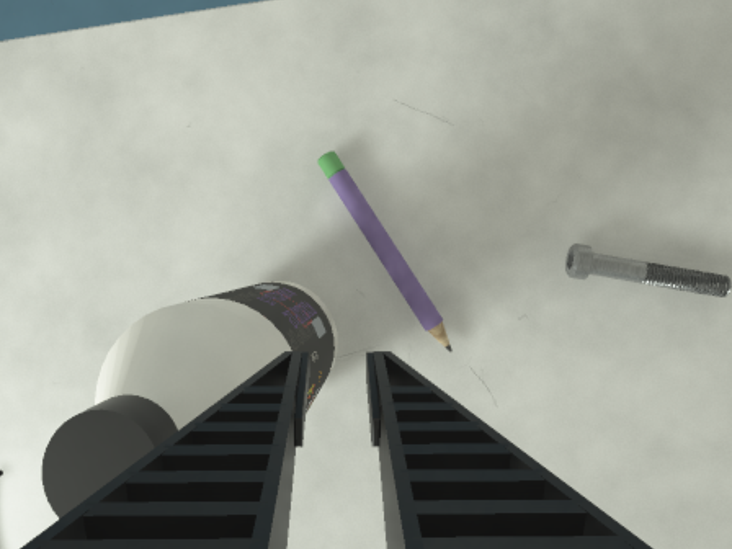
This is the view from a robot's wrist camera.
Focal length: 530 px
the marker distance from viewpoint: 28.9 cm
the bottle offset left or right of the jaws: 4.5 cm left
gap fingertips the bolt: 22.0 cm
